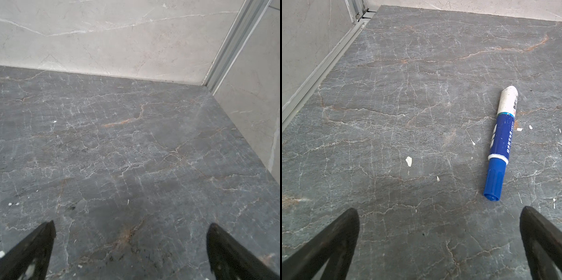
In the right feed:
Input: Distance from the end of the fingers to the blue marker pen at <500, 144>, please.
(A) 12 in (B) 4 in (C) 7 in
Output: B
